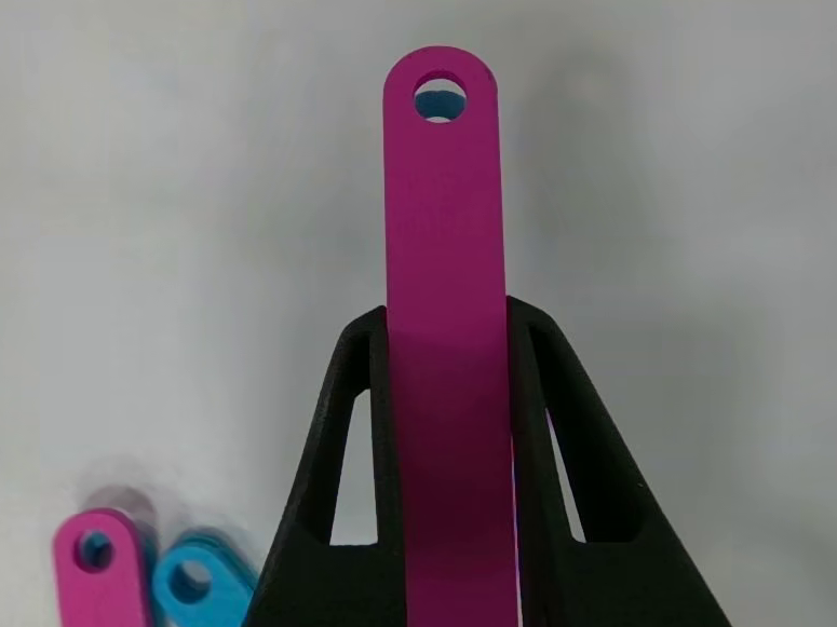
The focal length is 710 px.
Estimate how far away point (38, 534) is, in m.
0.168
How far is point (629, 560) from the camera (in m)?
0.080
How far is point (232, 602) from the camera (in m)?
0.159
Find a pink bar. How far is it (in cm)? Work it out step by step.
Location: (105, 596)
Opposite edges: (62, 626), (151, 615)
Size in the image = sqrt((151 - 62)^2 + (626 - 615)^2) = 90 px
True size ≈ 2.0 cm
Distance from the camera = focal length * true size / size in the image = 710 * 2.0 / 90 = 15.8 cm
